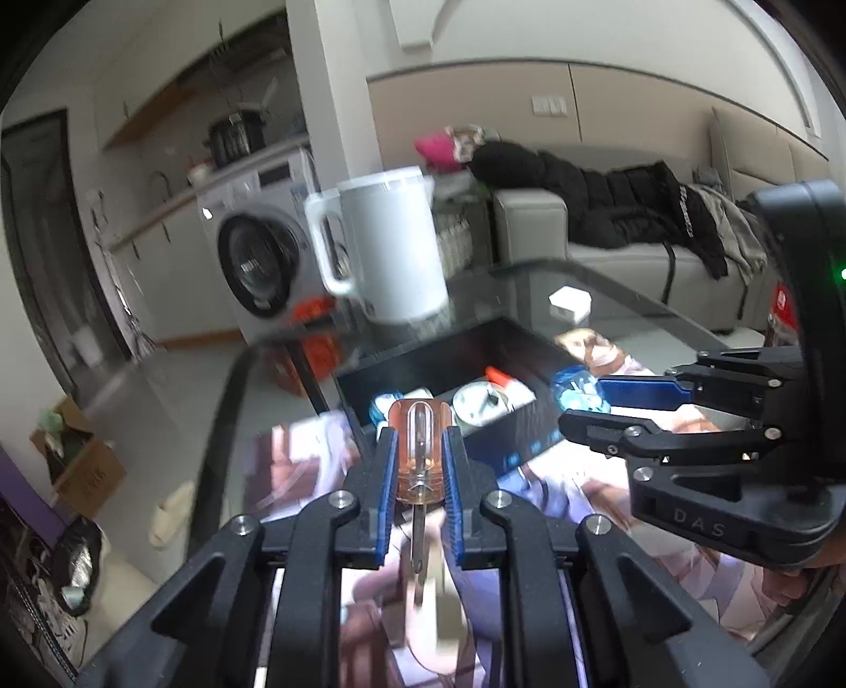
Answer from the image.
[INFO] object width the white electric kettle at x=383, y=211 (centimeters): 18.9
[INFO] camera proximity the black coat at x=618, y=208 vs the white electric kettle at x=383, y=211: white electric kettle
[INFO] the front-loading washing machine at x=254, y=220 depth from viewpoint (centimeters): 101.9
